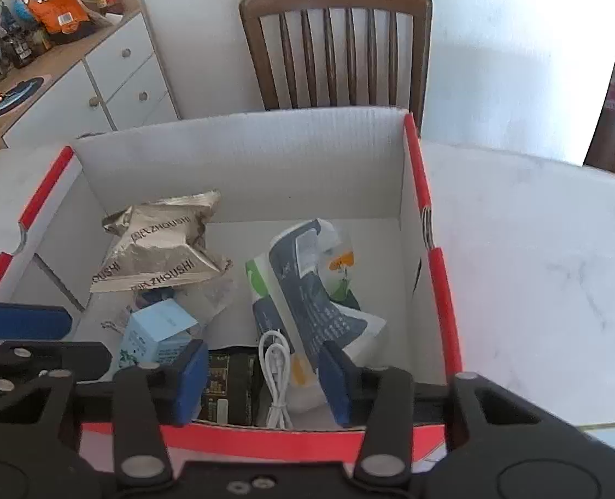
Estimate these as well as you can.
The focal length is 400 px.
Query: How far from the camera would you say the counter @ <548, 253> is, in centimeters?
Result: 31 centimeters or so.
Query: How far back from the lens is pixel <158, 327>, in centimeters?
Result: It's about 22 centimeters away.
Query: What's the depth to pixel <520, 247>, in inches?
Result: Its depth is about 13 inches.
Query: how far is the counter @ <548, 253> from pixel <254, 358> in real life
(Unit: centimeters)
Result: I'd say 26 centimeters.
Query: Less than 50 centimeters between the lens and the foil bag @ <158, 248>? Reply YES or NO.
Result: YES
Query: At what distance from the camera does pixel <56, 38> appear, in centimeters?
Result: Approximately 77 centimeters.
